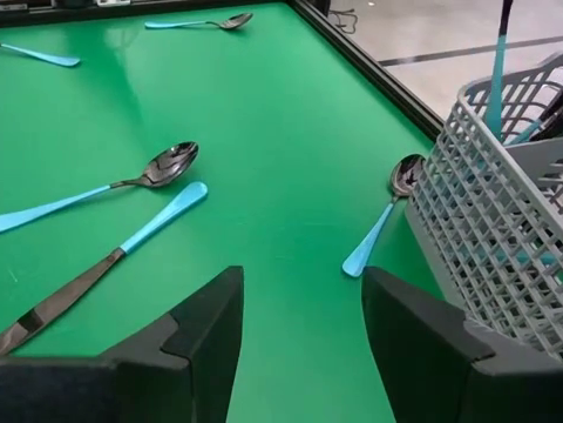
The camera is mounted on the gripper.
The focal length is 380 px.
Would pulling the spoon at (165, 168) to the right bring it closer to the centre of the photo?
Yes.
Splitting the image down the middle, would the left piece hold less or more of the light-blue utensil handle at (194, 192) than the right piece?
More.
